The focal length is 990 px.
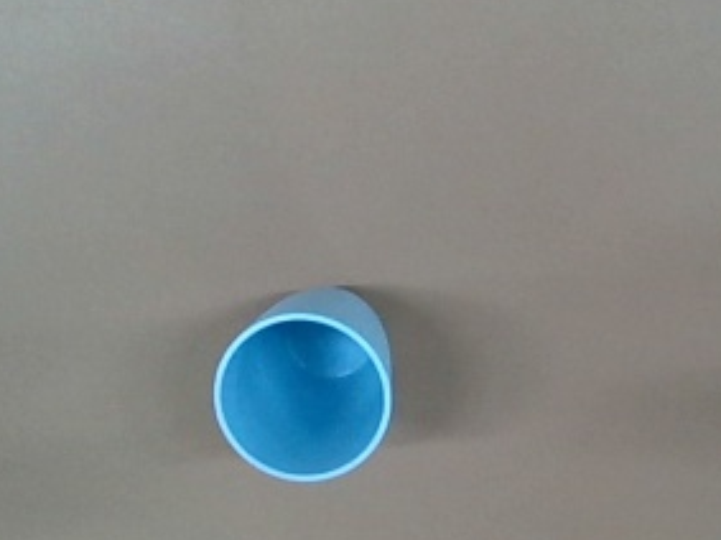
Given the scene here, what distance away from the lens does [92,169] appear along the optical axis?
531 millimetres

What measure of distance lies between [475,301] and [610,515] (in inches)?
5.79

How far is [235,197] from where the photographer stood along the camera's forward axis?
20.74 inches

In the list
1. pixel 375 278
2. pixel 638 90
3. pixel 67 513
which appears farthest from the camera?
pixel 67 513

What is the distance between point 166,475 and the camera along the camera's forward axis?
22.30 inches

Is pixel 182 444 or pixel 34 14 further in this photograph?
pixel 182 444

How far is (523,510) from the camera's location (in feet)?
1.805

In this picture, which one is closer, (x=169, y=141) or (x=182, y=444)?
(x=169, y=141)

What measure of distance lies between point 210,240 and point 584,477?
0.244 meters

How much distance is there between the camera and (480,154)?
509 mm

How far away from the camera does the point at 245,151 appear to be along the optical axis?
1.708ft

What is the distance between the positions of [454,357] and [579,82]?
16.0 cm

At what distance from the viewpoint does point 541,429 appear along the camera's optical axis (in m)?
0.538

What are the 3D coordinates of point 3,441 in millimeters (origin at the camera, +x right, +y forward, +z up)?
(-201, 572, -98)

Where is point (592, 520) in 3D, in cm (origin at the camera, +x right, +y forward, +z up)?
(13.2, 54.7, -14.2)

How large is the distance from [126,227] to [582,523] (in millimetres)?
300

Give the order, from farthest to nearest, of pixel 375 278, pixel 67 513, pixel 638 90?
pixel 67 513
pixel 375 278
pixel 638 90

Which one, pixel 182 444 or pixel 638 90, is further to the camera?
pixel 182 444

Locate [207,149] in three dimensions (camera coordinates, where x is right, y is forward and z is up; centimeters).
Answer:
(-7.8, 52.2, 6.3)

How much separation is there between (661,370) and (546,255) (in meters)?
0.090

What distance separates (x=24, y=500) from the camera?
57.9cm

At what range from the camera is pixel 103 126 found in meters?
0.525

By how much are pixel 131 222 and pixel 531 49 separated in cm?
22.8
